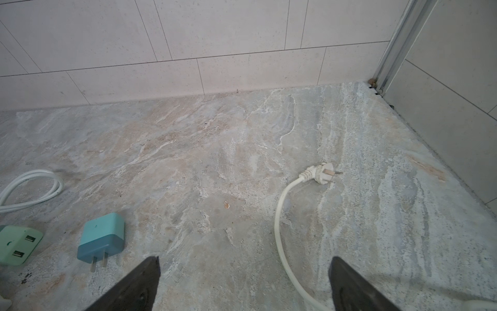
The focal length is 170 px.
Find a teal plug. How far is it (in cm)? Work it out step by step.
Position in the image: (102, 238)
Opposite edges: (85, 223), (115, 254)
Size in the image = √((115 − 85)² + (254 − 223)²) = 43 px
True size ≈ 5.7 cm
Depth = focal length × true size ÷ size in the image = 170 × 5.7 ÷ 43 = 22.5 cm
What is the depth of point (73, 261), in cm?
22.6
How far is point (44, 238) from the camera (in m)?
0.25
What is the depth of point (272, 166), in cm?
29.6
